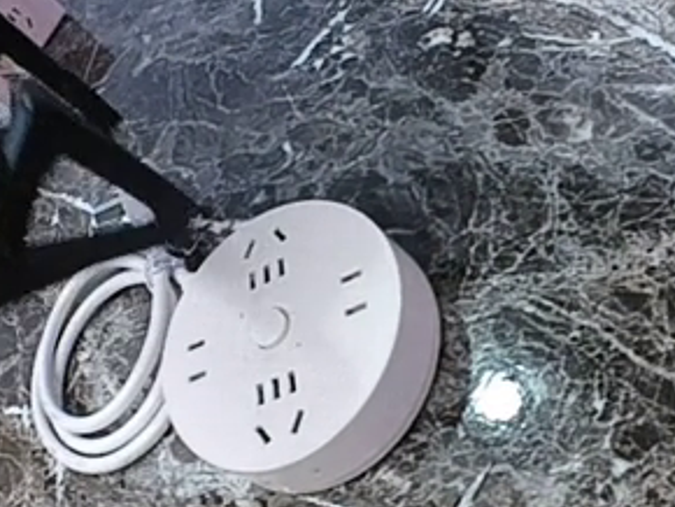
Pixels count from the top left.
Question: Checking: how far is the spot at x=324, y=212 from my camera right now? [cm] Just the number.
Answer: 28.3

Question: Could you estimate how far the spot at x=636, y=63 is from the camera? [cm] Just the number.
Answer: 27.6

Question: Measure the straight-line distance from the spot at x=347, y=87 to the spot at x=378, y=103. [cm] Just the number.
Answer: 2.3

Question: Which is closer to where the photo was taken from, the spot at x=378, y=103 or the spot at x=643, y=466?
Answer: spot at x=643, y=466

